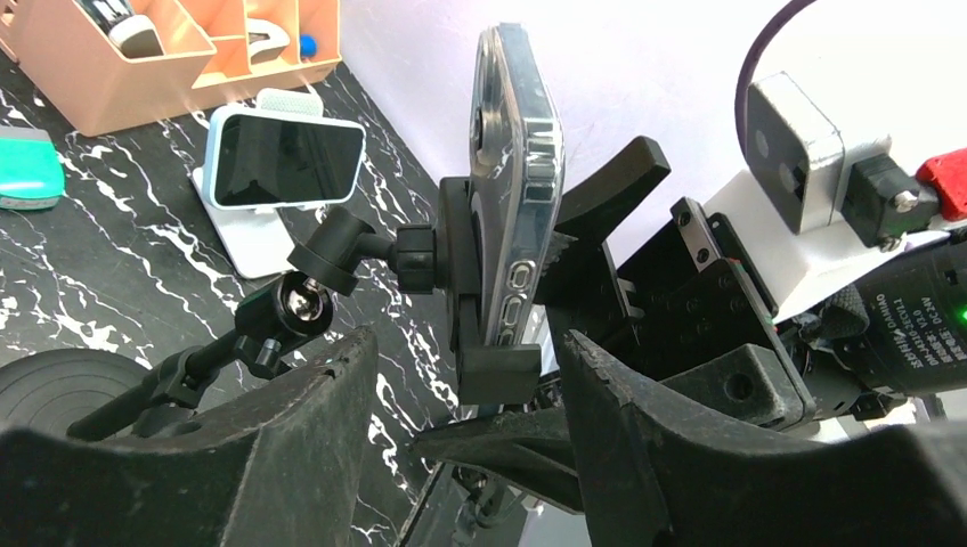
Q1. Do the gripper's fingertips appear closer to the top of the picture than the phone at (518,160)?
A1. no

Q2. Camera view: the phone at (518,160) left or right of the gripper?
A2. right

